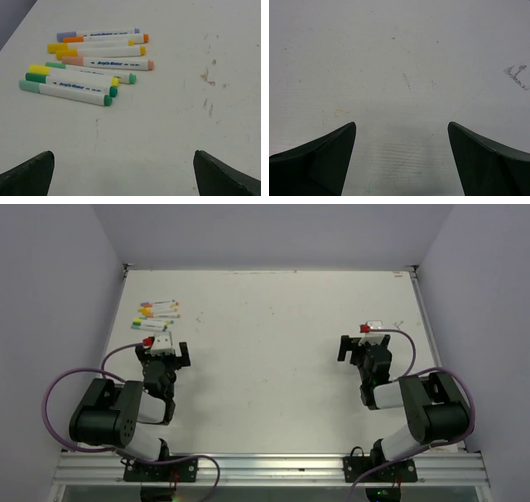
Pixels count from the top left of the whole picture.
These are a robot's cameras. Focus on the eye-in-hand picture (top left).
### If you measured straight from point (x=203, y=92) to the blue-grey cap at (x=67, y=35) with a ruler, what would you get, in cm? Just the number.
21

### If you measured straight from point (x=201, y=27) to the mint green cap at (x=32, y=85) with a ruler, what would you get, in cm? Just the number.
25

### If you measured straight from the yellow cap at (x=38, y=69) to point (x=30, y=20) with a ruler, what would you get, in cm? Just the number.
14

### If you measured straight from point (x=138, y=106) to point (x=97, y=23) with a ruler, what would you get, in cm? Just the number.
18

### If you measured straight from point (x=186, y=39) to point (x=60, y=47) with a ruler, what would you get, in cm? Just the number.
18

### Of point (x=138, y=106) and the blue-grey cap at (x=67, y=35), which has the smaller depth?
point (x=138, y=106)

